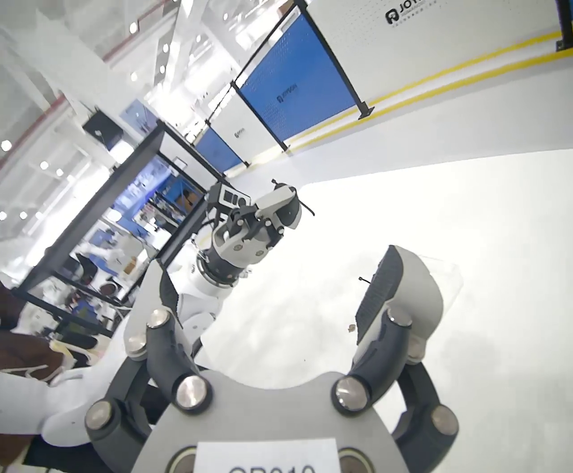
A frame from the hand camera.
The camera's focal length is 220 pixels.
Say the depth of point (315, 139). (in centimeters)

240.8 centimeters

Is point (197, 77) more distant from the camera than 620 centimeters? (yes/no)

No

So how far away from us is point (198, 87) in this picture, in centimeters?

443.9 centimeters

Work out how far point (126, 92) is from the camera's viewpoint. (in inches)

90.7 inches

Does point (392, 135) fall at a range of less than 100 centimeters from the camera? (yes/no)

No

